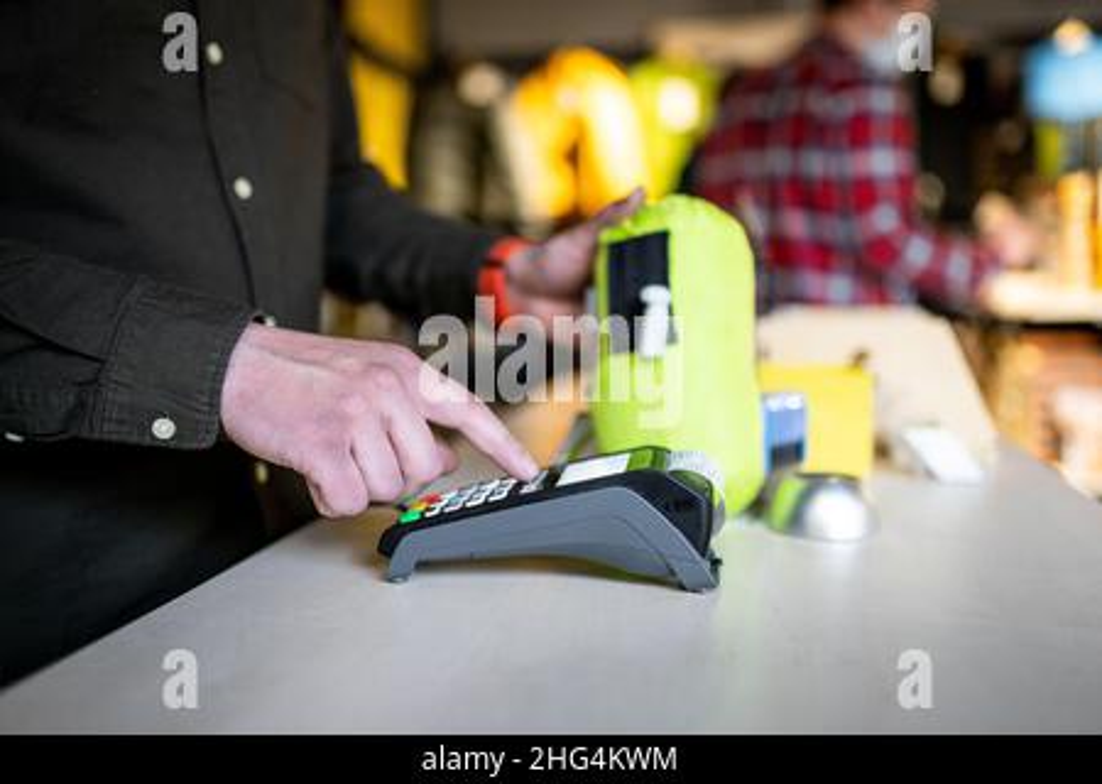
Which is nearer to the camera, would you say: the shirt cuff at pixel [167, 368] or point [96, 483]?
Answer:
the shirt cuff at pixel [167, 368]
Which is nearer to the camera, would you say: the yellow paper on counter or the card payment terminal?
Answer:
the card payment terminal
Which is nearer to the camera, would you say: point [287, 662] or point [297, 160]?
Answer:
point [287, 662]
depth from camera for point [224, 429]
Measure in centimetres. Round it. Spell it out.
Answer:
eighty-one centimetres
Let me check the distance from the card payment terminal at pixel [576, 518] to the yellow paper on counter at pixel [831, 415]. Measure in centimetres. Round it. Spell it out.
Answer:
twenty-nine centimetres
